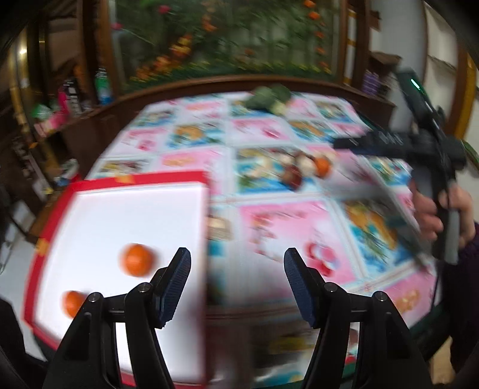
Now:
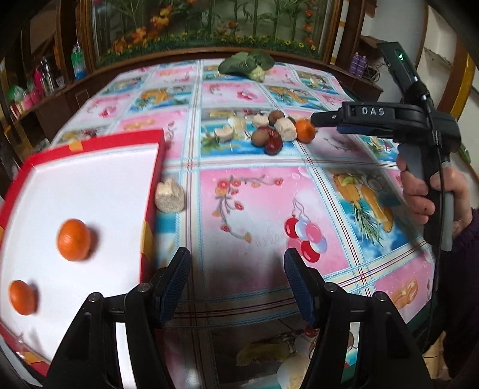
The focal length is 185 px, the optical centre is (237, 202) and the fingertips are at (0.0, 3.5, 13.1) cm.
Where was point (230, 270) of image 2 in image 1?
[264, 283]
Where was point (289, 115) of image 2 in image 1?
[309, 152]
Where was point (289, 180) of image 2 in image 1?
[310, 212]
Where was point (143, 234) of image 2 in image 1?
[197, 256]
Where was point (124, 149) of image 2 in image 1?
[171, 185]
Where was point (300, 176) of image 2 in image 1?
[319, 208]
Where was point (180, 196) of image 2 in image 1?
[227, 228]
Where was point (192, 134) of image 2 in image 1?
[228, 172]
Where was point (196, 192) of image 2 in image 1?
[237, 224]
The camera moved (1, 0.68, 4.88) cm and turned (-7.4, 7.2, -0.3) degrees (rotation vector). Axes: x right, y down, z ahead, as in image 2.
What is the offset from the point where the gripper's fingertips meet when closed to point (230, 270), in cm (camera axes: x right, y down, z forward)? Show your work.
In image 1: (264, 283)
Lens distortion: too large to triangulate
Depth by eye ≈ 12.9 cm
Right of the camera ≈ -0.5 cm
Down from the camera ≈ 5.0 cm
From the fingertips = (right, down, depth) − fingertips = (-0.5, 5.0, 12.9) − (0.0, 3.5, 13.1) = (-0.5, 1.5, -0.2) cm
Between the fingers? maybe
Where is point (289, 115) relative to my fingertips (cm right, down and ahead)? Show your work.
In image 1: (309, 152)
Lens distortion: too large to triangulate
Depth by eye ≈ 25.4 cm
Right of the camera ≈ 8.0 cm
Down from the camera ≈ -13.5 cm
From the fingertips = (right, down, depth) − fingertips = (8.0, -13.5, 25.4) − (0.0, 3.5, 13.1) = (8.0, -17.0, 12.3) cm
Between the fingers? no
